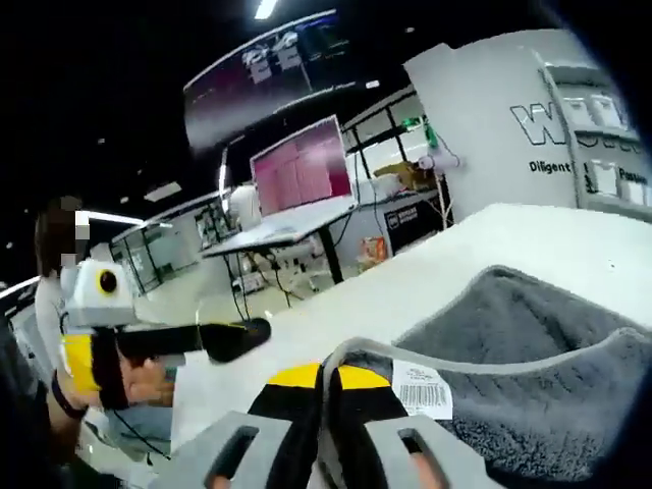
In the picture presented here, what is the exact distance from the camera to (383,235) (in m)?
1.990

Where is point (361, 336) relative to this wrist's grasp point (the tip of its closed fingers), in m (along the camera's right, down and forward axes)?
(0.027, 0.033, 0.113)

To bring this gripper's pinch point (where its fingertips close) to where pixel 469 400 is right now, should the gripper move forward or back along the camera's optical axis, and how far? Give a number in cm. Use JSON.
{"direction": "back", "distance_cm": 2.0}

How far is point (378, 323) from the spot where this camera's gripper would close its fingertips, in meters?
0.140

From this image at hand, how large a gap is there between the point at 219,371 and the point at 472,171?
2662 mm

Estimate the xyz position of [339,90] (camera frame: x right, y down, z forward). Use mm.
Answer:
(28, -417, 398)

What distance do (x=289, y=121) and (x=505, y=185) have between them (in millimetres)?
2353

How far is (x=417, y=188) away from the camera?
7.371 feet

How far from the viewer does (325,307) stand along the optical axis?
0.333 m

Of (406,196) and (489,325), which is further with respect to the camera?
(406,196)

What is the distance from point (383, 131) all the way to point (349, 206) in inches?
145.33

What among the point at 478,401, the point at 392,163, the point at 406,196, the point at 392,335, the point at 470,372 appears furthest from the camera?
the point at 392,163

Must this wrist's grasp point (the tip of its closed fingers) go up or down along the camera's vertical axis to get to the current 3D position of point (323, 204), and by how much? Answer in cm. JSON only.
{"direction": "up", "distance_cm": 19.7}

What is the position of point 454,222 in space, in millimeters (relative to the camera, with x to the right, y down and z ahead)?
(1572, -489, 2311)

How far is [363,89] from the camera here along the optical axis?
1.273 feet

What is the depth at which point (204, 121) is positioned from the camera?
0.484m

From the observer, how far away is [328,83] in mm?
393

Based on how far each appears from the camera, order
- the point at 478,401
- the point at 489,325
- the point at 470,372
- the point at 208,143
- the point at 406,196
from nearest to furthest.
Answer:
the point at 478,401
the point at 470,372
the point at 489,325
the point at 208,143
the point at 406,196

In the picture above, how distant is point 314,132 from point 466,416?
0.604 meters

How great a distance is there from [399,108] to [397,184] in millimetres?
1782

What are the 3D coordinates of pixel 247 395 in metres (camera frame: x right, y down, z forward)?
(-0.083, 0.138, 0.180)

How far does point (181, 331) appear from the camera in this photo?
150mm

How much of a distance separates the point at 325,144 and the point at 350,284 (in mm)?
351

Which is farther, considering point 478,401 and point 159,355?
point 159,355

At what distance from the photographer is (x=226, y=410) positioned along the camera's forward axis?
0.160m

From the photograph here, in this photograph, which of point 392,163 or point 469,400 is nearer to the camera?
point 469,400

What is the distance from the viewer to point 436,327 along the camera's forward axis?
19.2 centimetres
